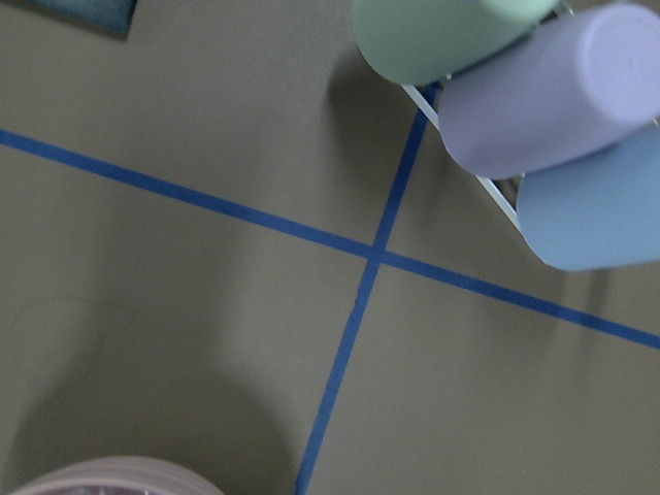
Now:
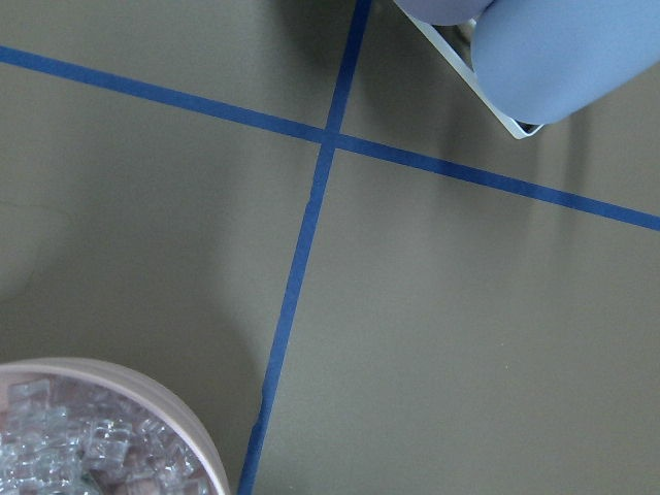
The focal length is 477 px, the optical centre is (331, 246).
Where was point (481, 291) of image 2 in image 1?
[504, 401]
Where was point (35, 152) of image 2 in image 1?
[101, 252]
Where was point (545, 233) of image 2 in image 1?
[566, 350]
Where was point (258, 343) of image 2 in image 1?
[294, 441]
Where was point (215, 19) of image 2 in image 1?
[278, 140]
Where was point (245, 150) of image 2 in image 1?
[297, 260]
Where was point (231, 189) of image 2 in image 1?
[281, 295]
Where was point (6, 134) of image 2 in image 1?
[75, 234]
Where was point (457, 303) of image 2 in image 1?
[482, 412]
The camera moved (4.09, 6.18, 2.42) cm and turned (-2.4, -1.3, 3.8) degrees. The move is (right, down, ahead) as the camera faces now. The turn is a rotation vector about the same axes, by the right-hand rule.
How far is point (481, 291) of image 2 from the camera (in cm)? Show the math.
Same point in image 1: (504, 401)
Lens distortion: small
Without the rotation = (504, 401) rotated by (2.4, 1.3, -3.8) degrees = (523, 368)
Parallax in y = 368 − 291 = 77 px
Pixels from centre = 368 − 246 = 122 px
Depth = (focal length × move down − pixels from centre × move ahead) / parallax = (477 × 6.18 − 122 × 2.42) / 77 = (2947.86 − 295.24) / 77 = 2652.62 / 77 = 34.4 cm
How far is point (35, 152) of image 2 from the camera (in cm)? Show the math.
Same point in image 1: (101, 252)
Lens distortion: small
Without the rotation = (101, 252) rotated by (2.4, 1.3, -3.8) degrees = (114, 247)
Parallax in y = 247 − 152 = 95 px
Pixels from centre = 247 − 246 = 1 px
Depth = (focal length × move down − pixels from centre × move ahead) / parallax = (477 × 6.18 − 1 × 2.42) / 95 = (2947.86 − 2.42) / 95 = 2945.44 / 95 = 31.0 cm
